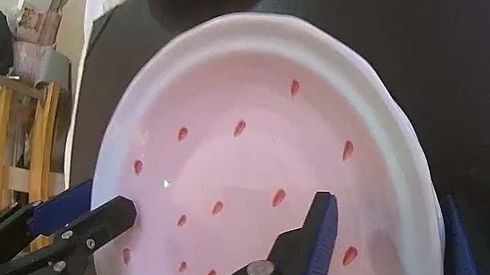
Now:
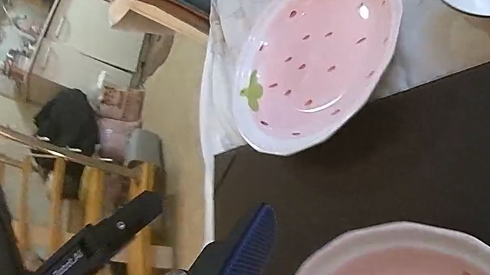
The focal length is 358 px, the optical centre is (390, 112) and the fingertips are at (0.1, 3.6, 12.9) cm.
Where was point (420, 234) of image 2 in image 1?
[247, 28]
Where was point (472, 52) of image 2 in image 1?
out of view
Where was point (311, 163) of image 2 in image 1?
[173, 8]
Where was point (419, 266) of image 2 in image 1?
[245, 80]
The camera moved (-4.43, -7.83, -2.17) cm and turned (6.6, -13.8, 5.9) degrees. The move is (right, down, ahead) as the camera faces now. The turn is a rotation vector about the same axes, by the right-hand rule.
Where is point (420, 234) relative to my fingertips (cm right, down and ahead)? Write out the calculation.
Match in image 1: (247, 28)
Lens distortion: significant, but it mostly cancels in the depth
Without the rotation = (247, 28) rotated by (-6.6, 13.8, -5.9) degrees = (336, 84)
Disparity in y = 84 - 234 = -150 px
Pixels from centre = 84 - 112 = -28 px
Depth = (focal length × move down - pixels from centre × move ahead) / disparity = (358 × (-7.83) - (-28) × (-2.17)) / (-150) = (-2803.14 - 60.76) / (-150) = -2863.9 / (-150) = 19.1 cm
Right of the camera ≈ 1.7 cm
Down from the camera ≈ 6.9 cm
Offset = (right, down, depth) - fingertips = (1.7, 6.9, 19.1) - (0.1, 3.6, 12.9) = (1.6, 3.3, 6.2) cm
Would the fingertips close on that exact spot? no
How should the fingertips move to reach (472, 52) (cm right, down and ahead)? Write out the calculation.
Match in image 1: out of view, so can't triangulate
Depth by eye ≈ 23.6 cm
Right of the camera ≈ 5.6 cm
Down from the camera ≈ -4.0 cm
Offset = (right, down, depth) - fingertips = (5.6, -4.0, 23.6) - (0.1, 3.6, 12.9) = (5.5, -7.6, 10.7) cm
Would the fingertips close on that exact spot? no
